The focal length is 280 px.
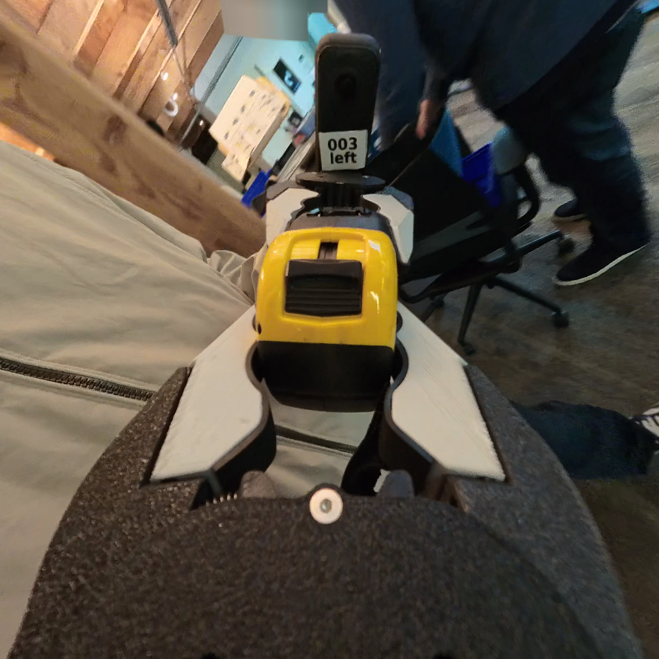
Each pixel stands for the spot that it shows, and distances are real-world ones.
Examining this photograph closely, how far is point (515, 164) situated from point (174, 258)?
1012mm

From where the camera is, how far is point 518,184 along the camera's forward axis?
92.9cm

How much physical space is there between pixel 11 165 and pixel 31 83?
0.553 meters

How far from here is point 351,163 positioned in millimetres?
237

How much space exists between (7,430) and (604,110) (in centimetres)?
115.3

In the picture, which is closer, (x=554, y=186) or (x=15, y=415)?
(x=15, y=415)

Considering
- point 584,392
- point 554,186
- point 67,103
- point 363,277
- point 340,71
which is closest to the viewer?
point 363,277

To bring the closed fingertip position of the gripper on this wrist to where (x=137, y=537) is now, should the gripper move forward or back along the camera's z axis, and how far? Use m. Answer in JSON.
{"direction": "back", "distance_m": 0.102}

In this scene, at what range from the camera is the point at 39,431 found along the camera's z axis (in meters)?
0.153

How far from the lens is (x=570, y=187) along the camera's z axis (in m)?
0.869

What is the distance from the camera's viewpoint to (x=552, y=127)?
706mm

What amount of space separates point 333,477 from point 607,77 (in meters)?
0.986

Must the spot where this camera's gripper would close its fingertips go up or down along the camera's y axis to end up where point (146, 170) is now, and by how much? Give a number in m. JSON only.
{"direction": "up", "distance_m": 0.365}

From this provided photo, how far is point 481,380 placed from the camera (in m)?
0.084

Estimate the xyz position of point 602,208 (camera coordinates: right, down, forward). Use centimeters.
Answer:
(88.1, -39.1, 89.1)

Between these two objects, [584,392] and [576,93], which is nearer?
[576,93]

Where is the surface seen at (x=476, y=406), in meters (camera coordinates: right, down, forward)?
(0.041, 0.021, 0.076)

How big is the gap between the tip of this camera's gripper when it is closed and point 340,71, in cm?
16.4

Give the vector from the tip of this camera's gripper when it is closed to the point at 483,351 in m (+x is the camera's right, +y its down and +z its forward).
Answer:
(0.741, 0.122, 1.177)

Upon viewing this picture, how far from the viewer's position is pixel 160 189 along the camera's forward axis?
2.244 feet

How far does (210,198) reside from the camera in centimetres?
72.8

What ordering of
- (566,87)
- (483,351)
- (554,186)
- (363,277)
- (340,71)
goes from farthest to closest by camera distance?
1. (554,186)
2. (483,351)
3. (566,87)
4. (340,71)
5. (363,277)

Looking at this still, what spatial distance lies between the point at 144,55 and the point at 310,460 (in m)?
6.674

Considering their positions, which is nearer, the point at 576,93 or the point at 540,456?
the point at 540,456

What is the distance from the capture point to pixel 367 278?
9.0 centimetres

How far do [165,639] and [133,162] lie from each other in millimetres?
865

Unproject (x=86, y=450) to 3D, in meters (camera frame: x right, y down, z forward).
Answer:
(-0.144, 0.072, 0.164)
